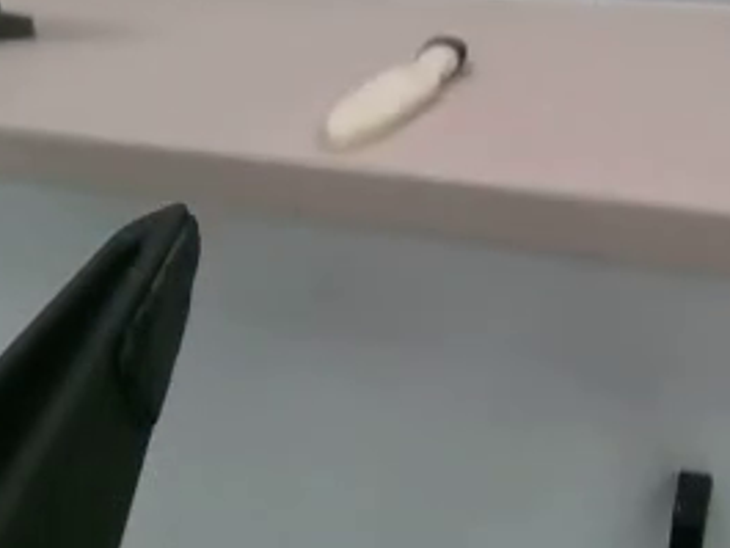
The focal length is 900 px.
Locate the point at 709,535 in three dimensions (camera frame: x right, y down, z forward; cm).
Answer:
(11.8, 9.0, 30.0)

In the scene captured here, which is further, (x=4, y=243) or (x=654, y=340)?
(x=4, y=243)

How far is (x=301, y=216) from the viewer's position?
32.5 centimetres

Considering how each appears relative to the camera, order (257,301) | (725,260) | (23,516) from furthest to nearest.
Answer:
(257,301) > (725,260) > (23,516)

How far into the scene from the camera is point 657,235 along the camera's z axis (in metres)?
0.256

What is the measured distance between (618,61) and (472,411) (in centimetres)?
20.0

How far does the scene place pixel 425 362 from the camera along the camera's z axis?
326 millimetres

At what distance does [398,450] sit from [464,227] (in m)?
0.107

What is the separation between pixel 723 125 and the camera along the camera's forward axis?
32.7 centimetres

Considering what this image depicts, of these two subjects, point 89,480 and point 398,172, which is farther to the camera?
point 398,172

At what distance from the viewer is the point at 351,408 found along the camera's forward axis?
1.143 ft

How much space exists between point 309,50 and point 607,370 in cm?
23.9

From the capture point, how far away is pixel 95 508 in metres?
0.096

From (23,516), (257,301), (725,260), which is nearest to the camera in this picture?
(23,516)

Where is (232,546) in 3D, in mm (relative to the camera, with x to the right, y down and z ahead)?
(-56, 118, 405)

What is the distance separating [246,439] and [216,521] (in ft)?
0.164

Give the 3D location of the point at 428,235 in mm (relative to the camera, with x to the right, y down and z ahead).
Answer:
(22, -13, 306)

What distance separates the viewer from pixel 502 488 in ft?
1.089

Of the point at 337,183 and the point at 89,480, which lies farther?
the point at 337,183

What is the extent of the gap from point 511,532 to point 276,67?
0.762 ft

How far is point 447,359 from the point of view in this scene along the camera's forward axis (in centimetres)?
32.2

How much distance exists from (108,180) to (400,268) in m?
0.109

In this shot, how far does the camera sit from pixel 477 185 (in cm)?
27.2
